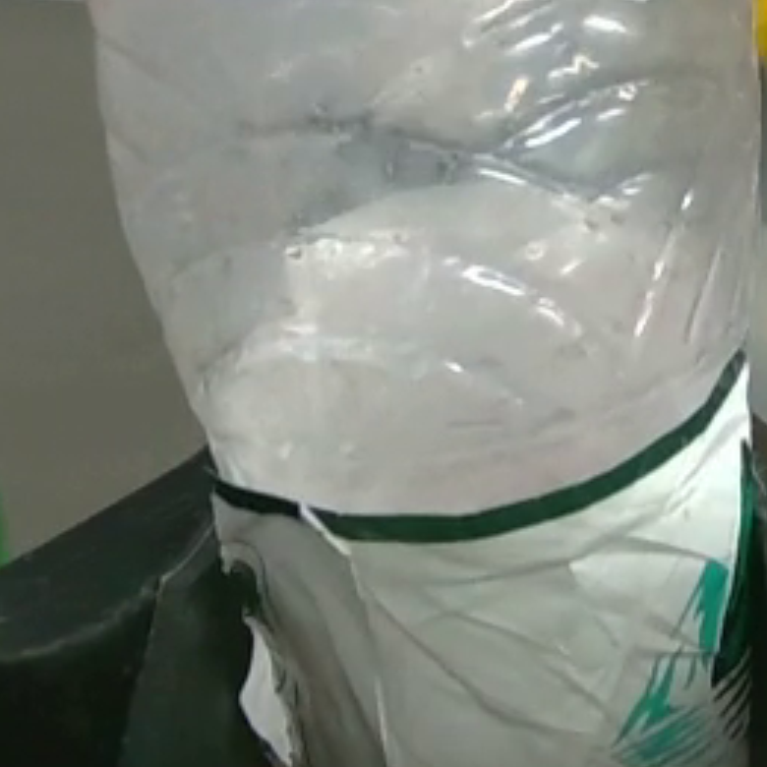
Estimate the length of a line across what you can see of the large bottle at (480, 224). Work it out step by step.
Physical span ≈ 4.9 cm
Edge pixels: (137, 257), (753, 198)
Span in pixels = √((753 - 137)² + (257 - 198)²) = 619 px
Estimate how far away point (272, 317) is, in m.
0.082
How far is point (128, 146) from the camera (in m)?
0.088
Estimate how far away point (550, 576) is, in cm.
8.2
